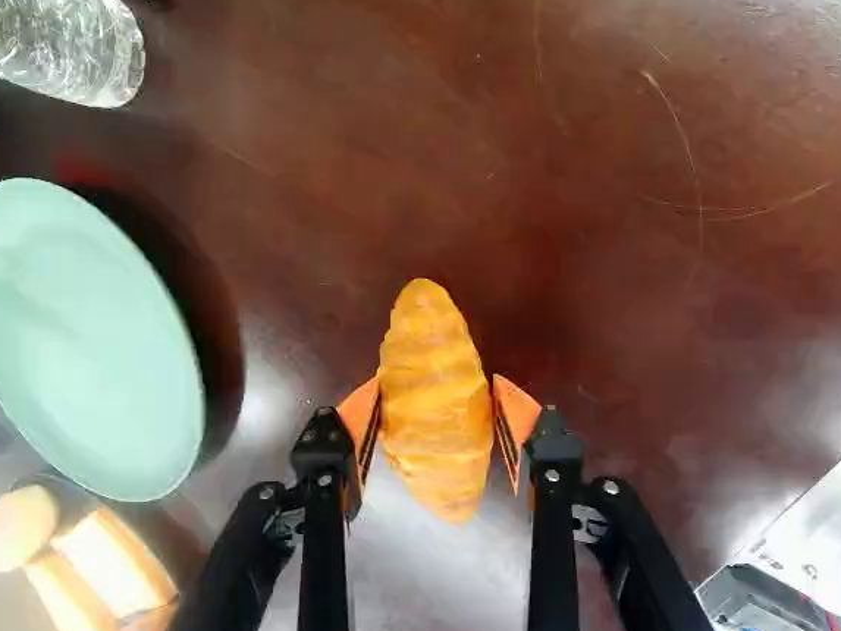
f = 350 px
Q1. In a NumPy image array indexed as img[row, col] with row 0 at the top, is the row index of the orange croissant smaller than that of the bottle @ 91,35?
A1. No.

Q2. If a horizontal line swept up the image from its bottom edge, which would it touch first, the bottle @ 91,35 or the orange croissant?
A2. The orange croissant.

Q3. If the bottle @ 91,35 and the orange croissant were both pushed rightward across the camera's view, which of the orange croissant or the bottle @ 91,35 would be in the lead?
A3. The orange croissant.

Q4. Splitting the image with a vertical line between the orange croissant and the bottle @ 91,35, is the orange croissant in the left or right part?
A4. Right.

